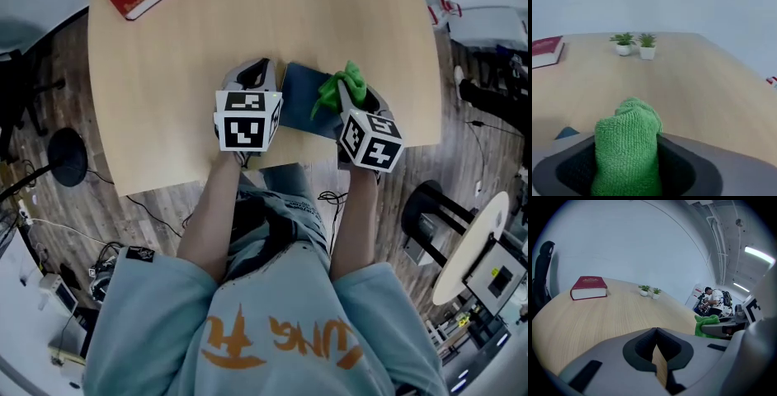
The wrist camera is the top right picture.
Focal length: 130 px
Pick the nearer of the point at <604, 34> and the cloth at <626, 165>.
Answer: cloth at <626, 165>
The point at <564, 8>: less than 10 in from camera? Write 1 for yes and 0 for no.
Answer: 0
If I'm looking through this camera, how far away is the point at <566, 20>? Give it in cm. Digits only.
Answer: 68.9
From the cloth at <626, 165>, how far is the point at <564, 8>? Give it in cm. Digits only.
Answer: 107.1
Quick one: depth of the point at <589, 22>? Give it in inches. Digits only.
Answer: 28.4
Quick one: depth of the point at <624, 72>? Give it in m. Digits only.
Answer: 0.352
